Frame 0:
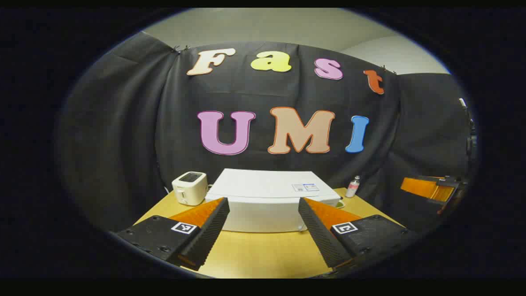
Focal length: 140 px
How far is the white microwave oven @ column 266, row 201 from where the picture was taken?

37.2 cm

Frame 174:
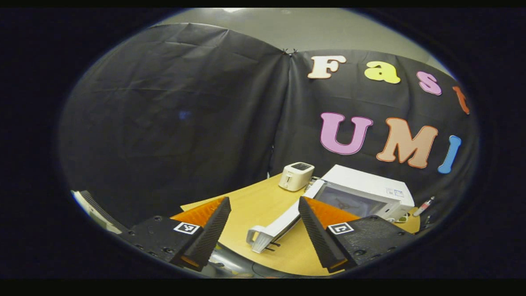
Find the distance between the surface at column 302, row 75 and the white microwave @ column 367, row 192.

94.3 cm

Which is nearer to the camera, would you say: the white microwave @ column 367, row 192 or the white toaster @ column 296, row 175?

The white microwave

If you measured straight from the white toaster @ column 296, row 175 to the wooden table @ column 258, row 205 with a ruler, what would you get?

27.0 cm

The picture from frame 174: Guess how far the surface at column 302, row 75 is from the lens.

88.5 cm

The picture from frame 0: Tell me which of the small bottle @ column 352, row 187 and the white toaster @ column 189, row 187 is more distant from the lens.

The small bottle

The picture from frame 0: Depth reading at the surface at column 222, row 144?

71.6 cm

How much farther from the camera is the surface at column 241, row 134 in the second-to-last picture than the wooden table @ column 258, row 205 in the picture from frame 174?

9.8 cm

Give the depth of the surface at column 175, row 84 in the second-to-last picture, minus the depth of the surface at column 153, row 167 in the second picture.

10.7 cm

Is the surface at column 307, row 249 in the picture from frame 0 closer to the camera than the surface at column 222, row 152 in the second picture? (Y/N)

Y

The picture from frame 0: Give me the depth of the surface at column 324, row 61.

63.8 cm

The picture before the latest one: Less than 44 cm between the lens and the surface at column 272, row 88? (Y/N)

N

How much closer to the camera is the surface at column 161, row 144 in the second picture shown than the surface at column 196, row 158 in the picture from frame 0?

17.3 cm

